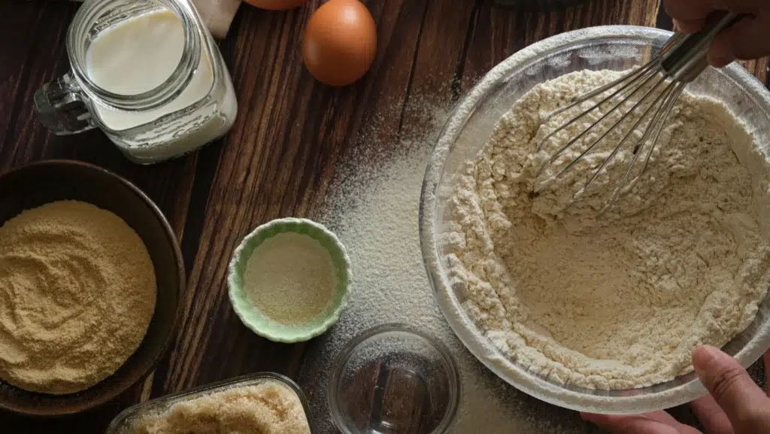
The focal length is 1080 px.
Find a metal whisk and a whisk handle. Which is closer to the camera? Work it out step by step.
Metal whisk: at (656, 95), depth ≈ 61.9 cm
Whisk handle: at (694, 48), depth ≈ 54.3 cm
Compare the depths: 54.3 < 61.9
Answer: whisk handle
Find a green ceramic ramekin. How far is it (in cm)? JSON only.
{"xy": [255, 314], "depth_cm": 66.1}
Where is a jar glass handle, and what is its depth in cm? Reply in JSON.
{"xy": [62, 107], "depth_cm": 62.0}
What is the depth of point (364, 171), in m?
0.679
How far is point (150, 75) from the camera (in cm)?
62.0
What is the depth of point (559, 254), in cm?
63.9
